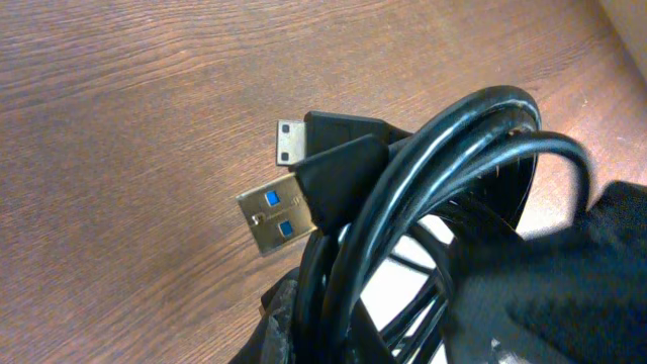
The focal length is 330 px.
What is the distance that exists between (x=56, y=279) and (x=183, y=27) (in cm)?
20.0

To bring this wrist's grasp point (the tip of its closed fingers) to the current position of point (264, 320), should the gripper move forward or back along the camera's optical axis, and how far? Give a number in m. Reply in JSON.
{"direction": "back", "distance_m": 0.026}

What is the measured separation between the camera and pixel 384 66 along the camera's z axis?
347 millimetres

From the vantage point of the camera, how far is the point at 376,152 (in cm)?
8.4

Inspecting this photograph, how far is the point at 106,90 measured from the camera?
0.744 ft

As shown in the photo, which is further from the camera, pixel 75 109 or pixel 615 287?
pixel 75 109

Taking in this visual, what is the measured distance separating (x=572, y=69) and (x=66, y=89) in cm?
66.8

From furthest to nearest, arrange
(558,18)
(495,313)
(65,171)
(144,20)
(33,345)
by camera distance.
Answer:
(558,18)
(144,20)
(65,171)
(33,345)
(495,313)

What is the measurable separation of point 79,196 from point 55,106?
62 mm

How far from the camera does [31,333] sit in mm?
179

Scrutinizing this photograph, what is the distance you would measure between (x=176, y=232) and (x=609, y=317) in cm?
22.3

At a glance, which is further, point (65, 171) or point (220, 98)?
point (220, 98)

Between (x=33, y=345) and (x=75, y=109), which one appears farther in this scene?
(x=75, y=109)

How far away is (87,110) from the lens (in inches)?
8.61

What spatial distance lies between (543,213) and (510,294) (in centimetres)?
37.2

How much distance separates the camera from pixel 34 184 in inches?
7.73

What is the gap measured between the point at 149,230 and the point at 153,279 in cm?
3.2

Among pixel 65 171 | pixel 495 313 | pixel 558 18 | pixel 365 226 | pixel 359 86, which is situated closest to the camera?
pixel 365 226

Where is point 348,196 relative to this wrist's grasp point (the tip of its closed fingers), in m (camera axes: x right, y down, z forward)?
(0.007, -0.030, -0.014)

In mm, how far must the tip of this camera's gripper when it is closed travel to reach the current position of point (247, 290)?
154

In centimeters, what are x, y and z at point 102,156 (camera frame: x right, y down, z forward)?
(-14.7, -1.8, 21.6)

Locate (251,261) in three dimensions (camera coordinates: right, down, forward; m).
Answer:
(-0.053, 0.057, 0.239)

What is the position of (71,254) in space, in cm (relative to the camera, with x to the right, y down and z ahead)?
(-15.2, 4.3, 19.5)

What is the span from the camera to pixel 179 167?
0.769 feet

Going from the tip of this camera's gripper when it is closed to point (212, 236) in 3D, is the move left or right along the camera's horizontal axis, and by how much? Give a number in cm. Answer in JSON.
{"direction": "left", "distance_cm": 7.8}

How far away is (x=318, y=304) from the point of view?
3.07 inches

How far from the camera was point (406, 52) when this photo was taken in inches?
14.50
